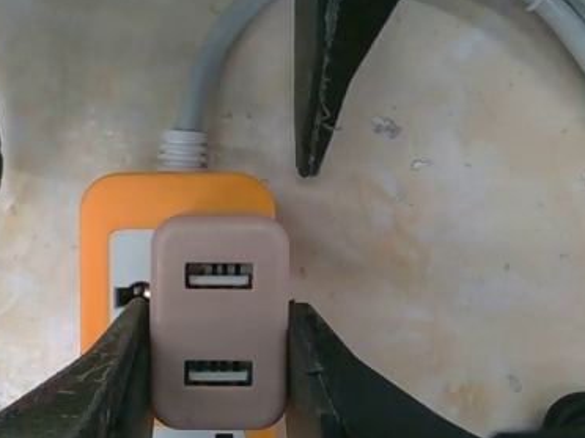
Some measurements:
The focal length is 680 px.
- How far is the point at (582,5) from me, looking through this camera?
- About 7.3in
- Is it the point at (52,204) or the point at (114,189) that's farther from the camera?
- The point at (52,204)
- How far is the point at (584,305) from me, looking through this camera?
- About 8.2in
